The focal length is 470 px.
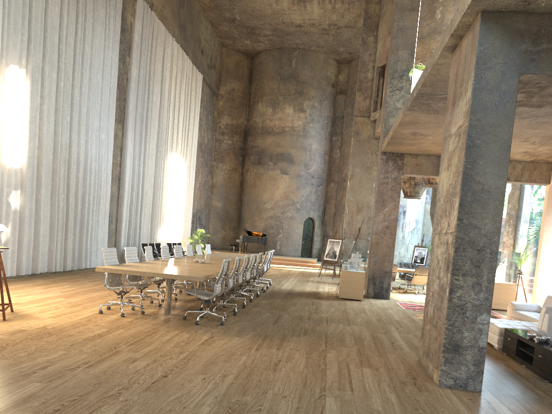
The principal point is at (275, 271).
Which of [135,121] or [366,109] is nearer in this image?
[135,121]

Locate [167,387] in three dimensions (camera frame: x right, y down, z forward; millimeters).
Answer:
(-978, 1051, 4265)

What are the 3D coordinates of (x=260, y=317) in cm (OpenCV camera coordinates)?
(-27, 81, 824)

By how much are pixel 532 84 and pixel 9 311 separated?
738cm

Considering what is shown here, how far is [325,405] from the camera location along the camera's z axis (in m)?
4.16

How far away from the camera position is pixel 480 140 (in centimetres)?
481

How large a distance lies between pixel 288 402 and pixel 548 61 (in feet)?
13.7

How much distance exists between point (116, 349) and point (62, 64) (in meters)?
8.77

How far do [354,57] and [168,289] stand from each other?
22.8m

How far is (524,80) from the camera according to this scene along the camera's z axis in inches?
192

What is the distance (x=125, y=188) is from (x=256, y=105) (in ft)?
45.1

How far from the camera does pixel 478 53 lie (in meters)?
4.76

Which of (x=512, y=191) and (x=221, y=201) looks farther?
(x=221, y=201)

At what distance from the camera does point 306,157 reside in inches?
1029

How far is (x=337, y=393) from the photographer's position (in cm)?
451

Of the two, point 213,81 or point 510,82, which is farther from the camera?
point 213,81

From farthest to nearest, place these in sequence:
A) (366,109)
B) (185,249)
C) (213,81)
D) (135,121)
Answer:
(213,81), (185,249), (366,109), (135,121)

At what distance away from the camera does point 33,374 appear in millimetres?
4318

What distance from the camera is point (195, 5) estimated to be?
68.8ft

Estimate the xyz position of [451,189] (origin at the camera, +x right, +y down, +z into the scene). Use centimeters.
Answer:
(194, -90, 524)

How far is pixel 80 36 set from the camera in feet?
39.1

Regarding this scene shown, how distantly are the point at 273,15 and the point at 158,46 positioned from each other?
7498mm

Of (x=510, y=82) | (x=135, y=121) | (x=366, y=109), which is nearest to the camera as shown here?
(x=510, y=82)
